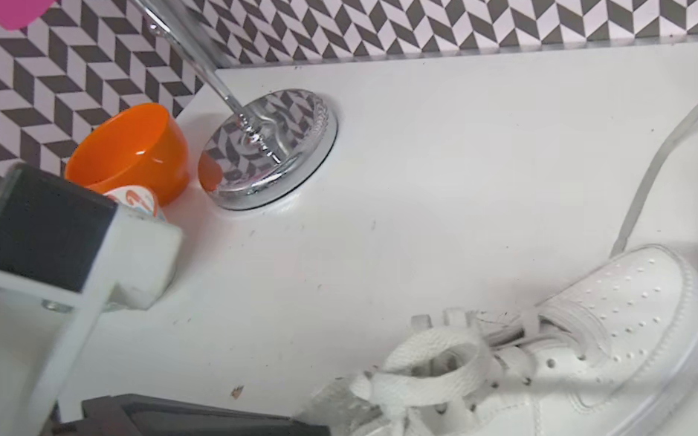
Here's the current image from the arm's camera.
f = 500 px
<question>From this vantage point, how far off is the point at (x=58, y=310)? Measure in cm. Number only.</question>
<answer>19.9</answer>
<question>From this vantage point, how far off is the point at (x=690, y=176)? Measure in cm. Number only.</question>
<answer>32.0</answer>
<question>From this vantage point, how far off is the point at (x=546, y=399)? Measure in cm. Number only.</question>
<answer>21.1</answer>
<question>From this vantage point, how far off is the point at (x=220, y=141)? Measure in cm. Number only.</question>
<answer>60.9</answer>
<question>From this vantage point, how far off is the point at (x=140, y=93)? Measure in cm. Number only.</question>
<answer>80.8</answer>
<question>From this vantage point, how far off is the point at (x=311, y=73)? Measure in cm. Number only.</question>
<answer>66.5</answer>
